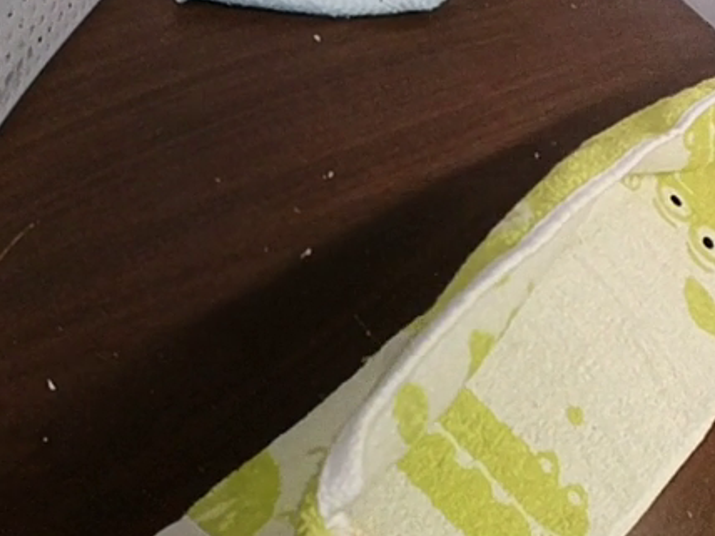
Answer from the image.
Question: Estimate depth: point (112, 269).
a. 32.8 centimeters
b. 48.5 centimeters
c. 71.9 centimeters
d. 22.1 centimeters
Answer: d

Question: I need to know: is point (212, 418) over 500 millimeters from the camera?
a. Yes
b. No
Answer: b

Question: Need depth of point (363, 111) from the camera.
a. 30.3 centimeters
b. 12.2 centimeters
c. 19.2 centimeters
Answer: a

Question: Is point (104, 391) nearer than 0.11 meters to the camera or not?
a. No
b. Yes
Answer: a

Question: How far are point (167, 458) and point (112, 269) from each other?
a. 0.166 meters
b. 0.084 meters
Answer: b

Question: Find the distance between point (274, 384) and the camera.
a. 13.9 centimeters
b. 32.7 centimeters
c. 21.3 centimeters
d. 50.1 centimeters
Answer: c

